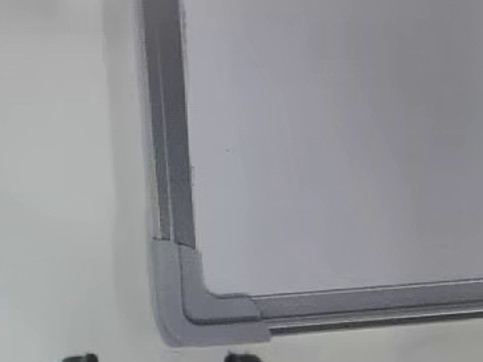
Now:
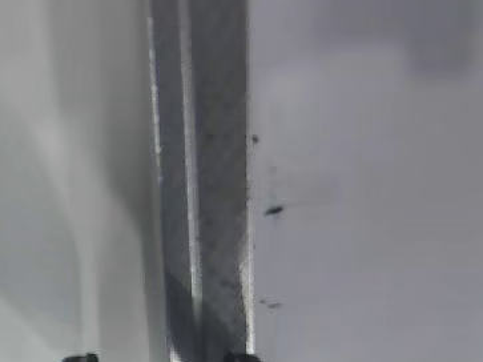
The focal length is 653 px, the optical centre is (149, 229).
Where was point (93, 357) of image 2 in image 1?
on the gripper
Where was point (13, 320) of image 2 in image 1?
out of view
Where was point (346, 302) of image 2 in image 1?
out of view
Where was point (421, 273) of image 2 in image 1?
out of view
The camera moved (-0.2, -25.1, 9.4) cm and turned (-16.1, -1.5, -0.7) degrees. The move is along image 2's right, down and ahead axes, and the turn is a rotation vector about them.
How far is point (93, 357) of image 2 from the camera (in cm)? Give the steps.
Match in image 1: it moves with the camera, so can't triangulate
Depth ~ 11.3 cm
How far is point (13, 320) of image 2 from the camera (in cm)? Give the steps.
Match in image 1: out of view, so can't triangulate
Depth ~ 14.4 cm
